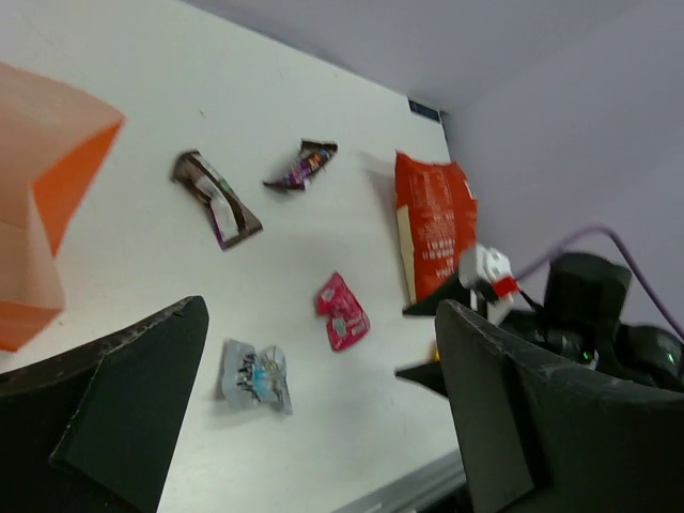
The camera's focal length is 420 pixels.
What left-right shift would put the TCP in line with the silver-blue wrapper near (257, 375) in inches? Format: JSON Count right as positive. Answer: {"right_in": -3.4}
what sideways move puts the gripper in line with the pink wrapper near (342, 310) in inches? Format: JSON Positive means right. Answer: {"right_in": 0.6}
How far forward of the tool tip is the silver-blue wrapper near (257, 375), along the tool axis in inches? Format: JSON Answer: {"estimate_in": 4.9}
